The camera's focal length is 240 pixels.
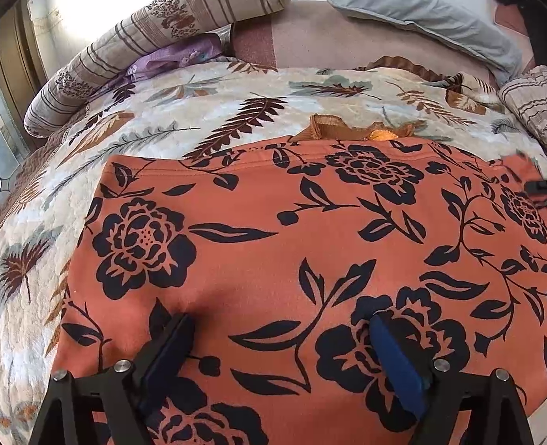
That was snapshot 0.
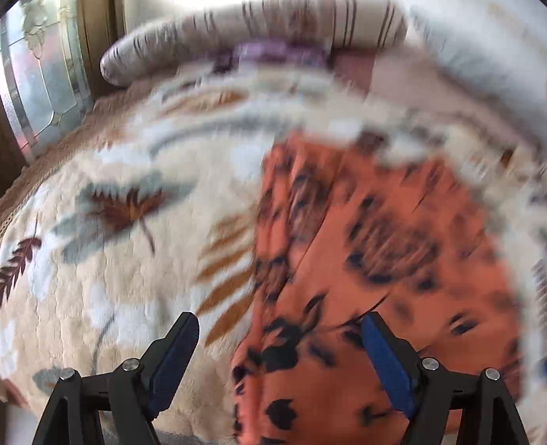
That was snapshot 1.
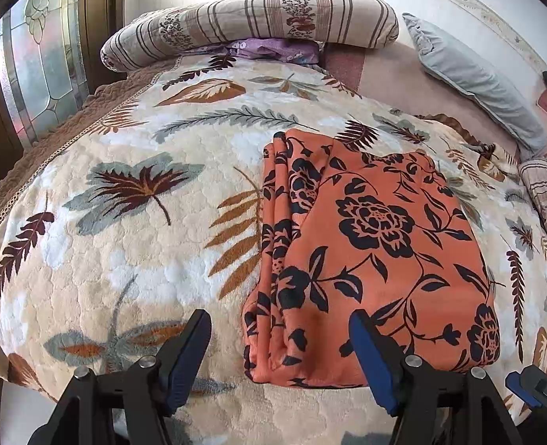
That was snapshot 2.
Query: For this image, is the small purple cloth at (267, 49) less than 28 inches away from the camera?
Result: yes
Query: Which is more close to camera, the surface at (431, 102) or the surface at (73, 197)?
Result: the surface at (73, 197)
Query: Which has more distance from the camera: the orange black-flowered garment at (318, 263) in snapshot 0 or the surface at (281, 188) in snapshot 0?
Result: the surface at (281, 188) in snapshot 0
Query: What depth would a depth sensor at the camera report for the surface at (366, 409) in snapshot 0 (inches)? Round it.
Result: 3 inches
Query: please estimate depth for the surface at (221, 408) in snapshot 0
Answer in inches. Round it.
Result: 3 inches
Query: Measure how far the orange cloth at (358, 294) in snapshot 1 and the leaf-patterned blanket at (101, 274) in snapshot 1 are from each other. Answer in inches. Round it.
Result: 8 inches
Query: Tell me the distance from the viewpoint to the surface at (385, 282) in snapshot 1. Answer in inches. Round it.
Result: 5 inches
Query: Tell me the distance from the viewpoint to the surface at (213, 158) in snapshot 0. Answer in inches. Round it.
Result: 8 inches
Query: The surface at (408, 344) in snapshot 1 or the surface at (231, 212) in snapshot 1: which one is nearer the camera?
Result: the surface at (408, 344) in snapshot 1
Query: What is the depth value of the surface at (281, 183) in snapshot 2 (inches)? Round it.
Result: 8 inches
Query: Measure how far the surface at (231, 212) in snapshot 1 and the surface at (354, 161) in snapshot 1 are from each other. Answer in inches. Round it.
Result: 5 inches
